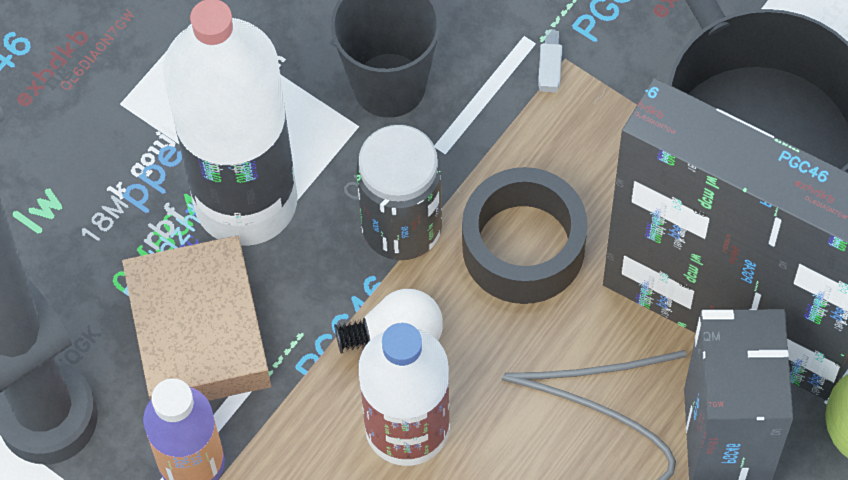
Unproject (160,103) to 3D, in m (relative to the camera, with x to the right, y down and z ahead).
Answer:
(-0.227, -0.118, 2.152)

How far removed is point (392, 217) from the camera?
200.1 cm

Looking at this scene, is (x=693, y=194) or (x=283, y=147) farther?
(x=283, y=147)

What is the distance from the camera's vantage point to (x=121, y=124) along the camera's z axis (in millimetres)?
2144

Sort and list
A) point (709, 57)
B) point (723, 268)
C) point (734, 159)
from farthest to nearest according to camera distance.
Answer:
point (709, 57)
point (723, 268)
point (734, 159)

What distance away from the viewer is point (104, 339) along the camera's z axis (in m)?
2.062

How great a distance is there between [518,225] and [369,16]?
21.7 centimetres

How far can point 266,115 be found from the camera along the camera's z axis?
1.912m

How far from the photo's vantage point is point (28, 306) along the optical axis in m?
1.782

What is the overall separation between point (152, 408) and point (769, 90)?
24.05 inches

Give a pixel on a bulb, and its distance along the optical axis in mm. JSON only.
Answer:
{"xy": [389, 313], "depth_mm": 2008}

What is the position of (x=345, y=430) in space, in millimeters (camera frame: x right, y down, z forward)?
(-64, 154, 2023)

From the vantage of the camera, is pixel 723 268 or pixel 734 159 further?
pixel 723 268

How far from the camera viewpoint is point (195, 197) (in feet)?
6.732

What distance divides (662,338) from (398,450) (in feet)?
0.799

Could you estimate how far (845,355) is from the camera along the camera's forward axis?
195.5cm

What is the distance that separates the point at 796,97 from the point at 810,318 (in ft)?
0.955

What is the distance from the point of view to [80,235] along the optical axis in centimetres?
210.1

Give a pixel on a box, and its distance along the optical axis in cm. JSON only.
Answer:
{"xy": [197, 319], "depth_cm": 202.5}
